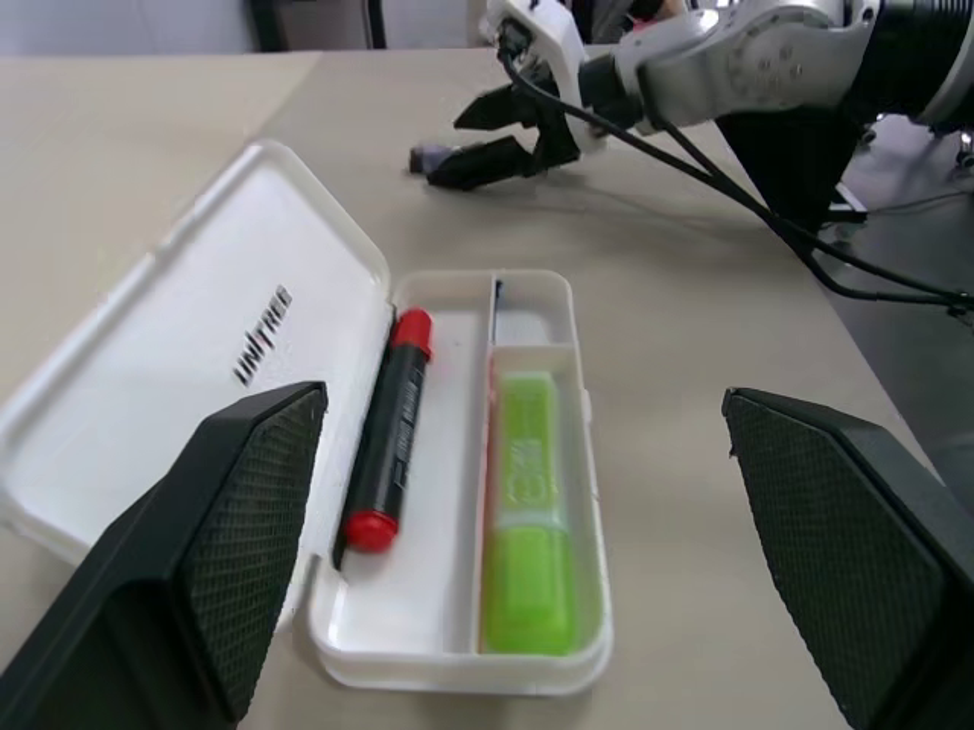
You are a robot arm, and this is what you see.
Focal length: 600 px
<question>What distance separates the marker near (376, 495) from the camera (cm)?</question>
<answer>Estimated at 19.8 centimetres.</answer>
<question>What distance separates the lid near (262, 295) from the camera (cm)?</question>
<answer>Estimated at 21.6 centimetres.</answer>
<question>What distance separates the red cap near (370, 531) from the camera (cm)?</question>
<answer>Estimated at 19.3 centimetres.</answer>
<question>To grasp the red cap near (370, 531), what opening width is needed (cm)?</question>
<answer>Somewhere near 1.6 centimetres.</answer>
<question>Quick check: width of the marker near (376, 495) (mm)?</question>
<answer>It's about 16 millimetres across.</answer>
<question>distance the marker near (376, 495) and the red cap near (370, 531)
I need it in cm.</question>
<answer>They're about 1.2 centimetres apart.</answer>
